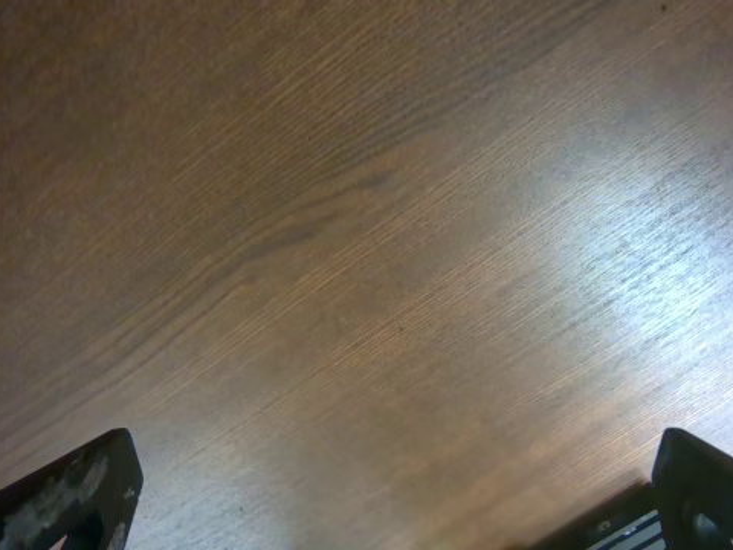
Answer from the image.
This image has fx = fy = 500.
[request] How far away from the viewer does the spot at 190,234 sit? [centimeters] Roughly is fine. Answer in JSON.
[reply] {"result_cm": 28}
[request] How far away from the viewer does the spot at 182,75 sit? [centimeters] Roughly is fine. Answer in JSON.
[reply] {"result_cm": 25}
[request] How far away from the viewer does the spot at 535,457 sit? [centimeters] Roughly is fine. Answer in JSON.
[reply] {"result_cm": 36}
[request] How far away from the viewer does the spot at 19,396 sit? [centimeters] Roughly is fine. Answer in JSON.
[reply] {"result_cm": 32}
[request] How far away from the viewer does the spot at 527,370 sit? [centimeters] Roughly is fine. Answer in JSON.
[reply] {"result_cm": 33}
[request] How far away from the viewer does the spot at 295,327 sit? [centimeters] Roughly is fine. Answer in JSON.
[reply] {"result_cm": 31}
